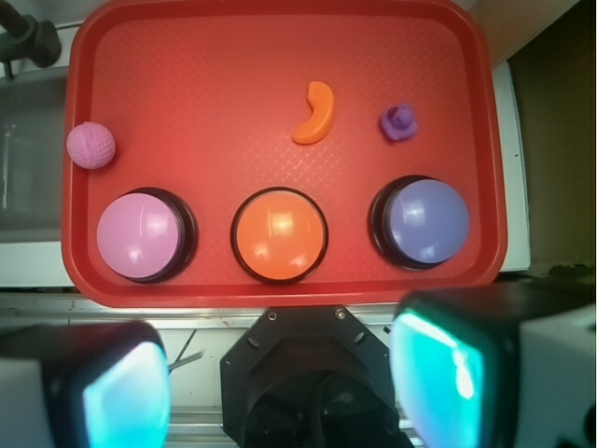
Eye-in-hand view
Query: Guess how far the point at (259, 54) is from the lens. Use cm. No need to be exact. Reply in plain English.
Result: The estimated depth of the point at (259, 54) from the camera is 30 cm.
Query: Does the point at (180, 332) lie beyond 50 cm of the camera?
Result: no
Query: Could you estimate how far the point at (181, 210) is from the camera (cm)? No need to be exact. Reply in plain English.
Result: From where the picture was taken, the point at (181, 210) is about 28 cm away.
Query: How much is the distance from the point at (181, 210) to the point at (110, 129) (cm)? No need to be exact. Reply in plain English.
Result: In the real scene, the point at (181, 210) and the point at (110, 129) are separated by 11 cm, point to point.
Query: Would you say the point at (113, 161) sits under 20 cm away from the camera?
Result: no
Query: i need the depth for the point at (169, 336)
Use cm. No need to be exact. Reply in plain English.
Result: Relative to the camera, the point at (169, 336) sits at a depth of 30 cm.
